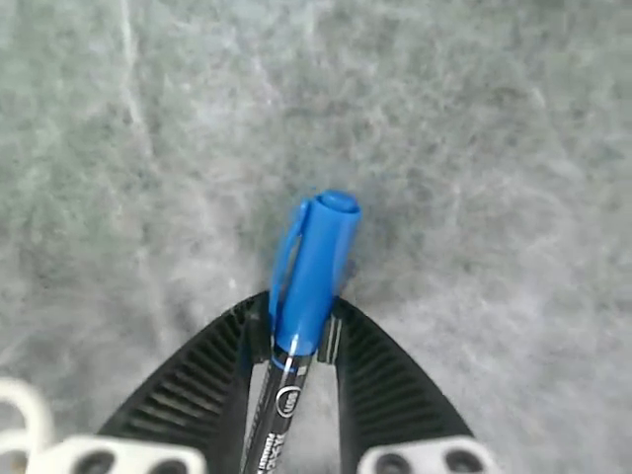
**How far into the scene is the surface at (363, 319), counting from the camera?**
roughly 11.6 cm

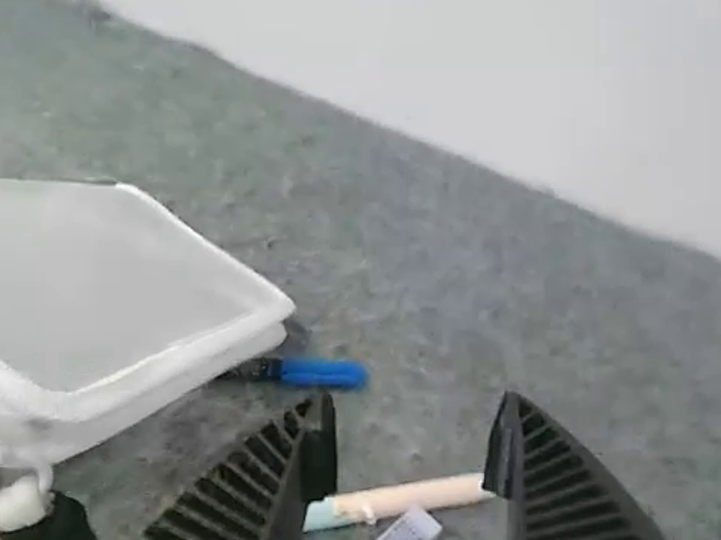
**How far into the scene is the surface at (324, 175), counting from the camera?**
roughly 44.8 cm

